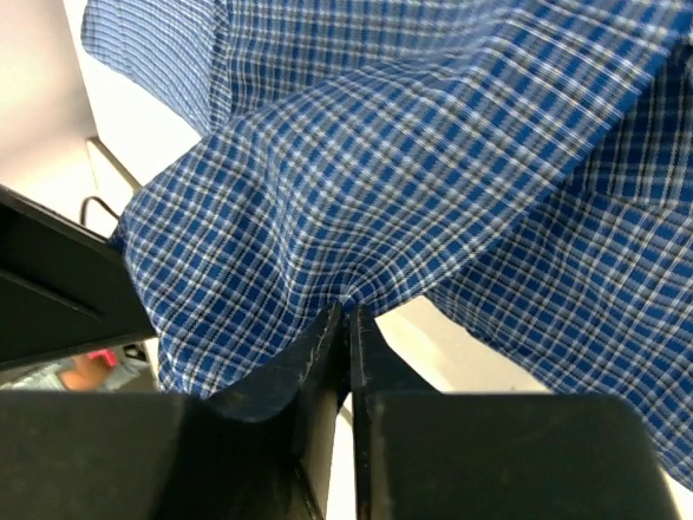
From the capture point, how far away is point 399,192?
131mm

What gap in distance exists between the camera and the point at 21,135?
27.13 inches

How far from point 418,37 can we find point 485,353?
141 mm

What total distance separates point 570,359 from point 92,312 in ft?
0.550

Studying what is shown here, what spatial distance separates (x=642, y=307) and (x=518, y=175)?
57mm

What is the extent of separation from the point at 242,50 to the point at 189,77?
3.63 inches

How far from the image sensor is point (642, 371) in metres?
0.142

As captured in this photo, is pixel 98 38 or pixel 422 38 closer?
pixel 422 38

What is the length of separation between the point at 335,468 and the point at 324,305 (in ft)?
1.002

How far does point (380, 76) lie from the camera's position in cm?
14.7

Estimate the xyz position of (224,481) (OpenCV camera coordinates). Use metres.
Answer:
(-0.013, 0.024, 0.050)

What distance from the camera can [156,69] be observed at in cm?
38.0

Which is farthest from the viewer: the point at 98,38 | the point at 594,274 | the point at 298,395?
the point at 98,38

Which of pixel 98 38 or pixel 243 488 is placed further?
pixel 98 38

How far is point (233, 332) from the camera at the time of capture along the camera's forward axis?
16.1 cm

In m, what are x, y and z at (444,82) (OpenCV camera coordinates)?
(0.027, -0.050, 0.127)

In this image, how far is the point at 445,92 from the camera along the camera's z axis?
0.411 ft

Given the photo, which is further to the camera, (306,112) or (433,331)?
(433,331)

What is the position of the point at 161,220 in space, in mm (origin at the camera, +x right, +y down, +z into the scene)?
(-64, -14, 163)

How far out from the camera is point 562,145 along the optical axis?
4.69 inches

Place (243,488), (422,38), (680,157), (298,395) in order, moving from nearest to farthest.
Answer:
(243,488) → (298,395) → (680,157) → (422,38)

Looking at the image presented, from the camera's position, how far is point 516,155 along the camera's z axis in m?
0.123

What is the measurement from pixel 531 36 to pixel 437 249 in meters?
0.063
